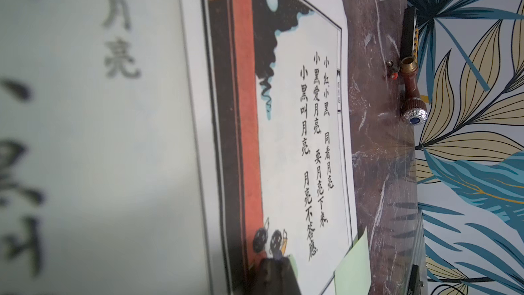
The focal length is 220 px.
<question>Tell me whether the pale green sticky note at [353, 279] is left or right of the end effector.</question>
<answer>Looks like right.</answer>
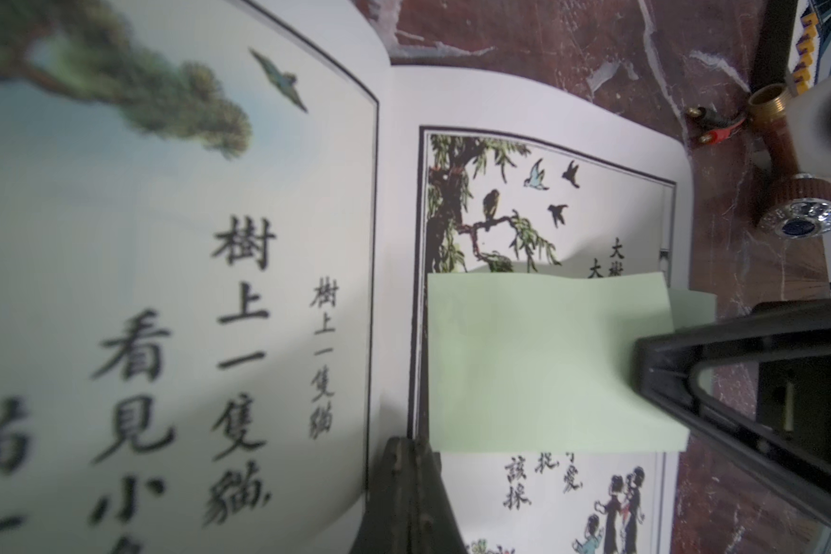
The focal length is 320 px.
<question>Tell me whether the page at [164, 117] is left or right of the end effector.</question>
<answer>Looks like left.</answer>
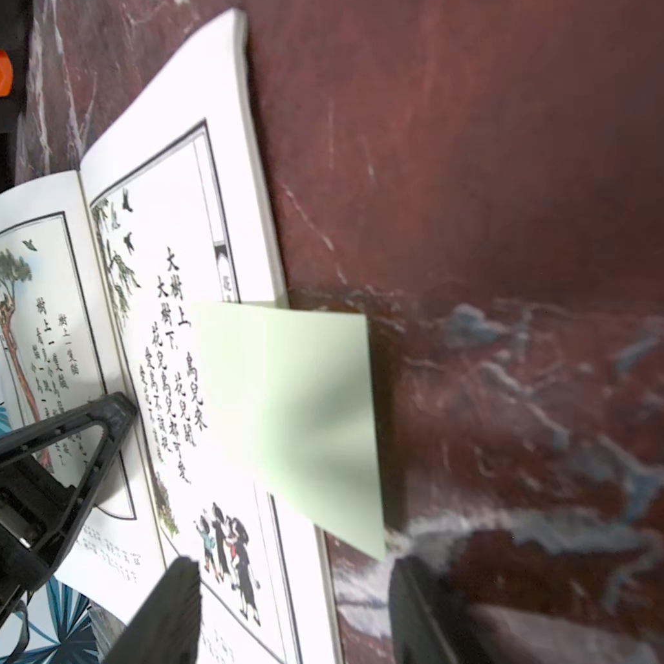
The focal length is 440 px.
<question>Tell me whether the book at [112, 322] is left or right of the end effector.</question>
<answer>Looks like left.</answer>
